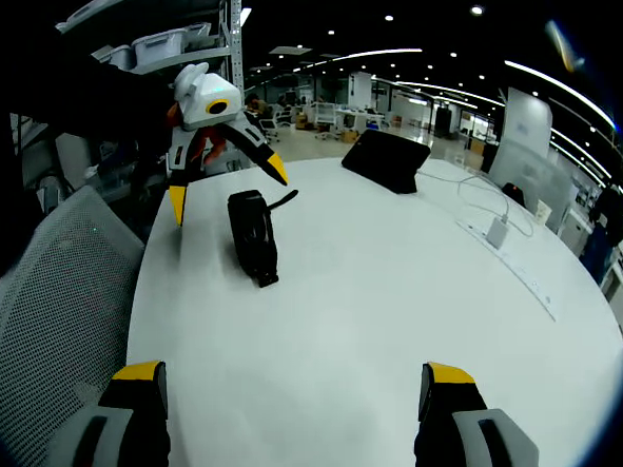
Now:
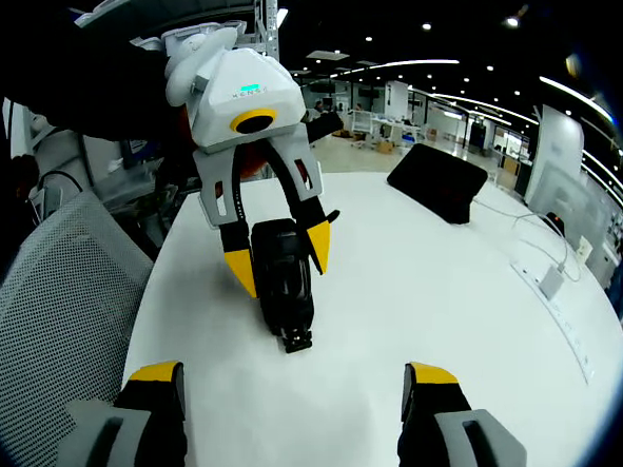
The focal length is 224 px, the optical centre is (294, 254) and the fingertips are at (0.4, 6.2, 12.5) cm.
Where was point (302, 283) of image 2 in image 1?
[266, 231]
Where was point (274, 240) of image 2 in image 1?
[244, 201]
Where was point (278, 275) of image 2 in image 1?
[249, 225]
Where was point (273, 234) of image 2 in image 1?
[243, 198]
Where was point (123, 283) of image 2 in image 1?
[120, 264]
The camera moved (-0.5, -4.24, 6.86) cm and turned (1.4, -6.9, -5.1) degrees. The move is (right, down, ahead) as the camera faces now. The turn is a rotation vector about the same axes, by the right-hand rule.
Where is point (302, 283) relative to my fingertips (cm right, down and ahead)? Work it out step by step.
In image 1: (266, 231)
Lens distortion: small
With the camera's turn undone = (266, 231) rotated by (-1.4, 6.9, 5.1) degrees = (295, 235)
Disparity in y = 235 - 283 = -48 px
Pixels from centre = 235 - 254 = -19 px
Depth = (focal length × move down - pixels from centre × move ahead) / disparity = (224 × (-4.24) - (-19) × 6.86) / (-48) = (-949.76 - (-130.34)) / (-48) = -819.42 / (-48) = 17.1 cm
Right of the camera = (x - centre x) × depth / focal length = (302 - 294) × 17.1 / 224 = 0.6 cm
Down from the camera = (y - centre y) × depth / focal length = (283 - 254) × 17.1 / 224 = 2.2 cm
From the fingertips = (right, down, depth) - fingertips = (0.6, 2.2, 17.1) - (0.4, 6.2, 12.5) = (0.2, -4.0, 4.6) cm
Would closing now pinch that exact spot? no
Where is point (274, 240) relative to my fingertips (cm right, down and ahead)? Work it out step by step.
In image 1: (244, 201)
Lens distortion: too large to triangulate
Depth ≈ 17.1 cm
Right of the camera = (x - centre x) × depth / focal length = (274 - 294) × 17.1 / 224 = -1.5 cm
Down from the camera = (y - centre y) × depth / focal length = (240 - 254) × 17.1 / 224 = -1.1 cm
From the fingertips = (right, down, depth) - fingertips = (-1.5, -1.1, 17.1) - (0.4, 6.2, 12.5) = (-1.9, -7.3, 4.6) cm
Would closing now pinch that exact spot? no
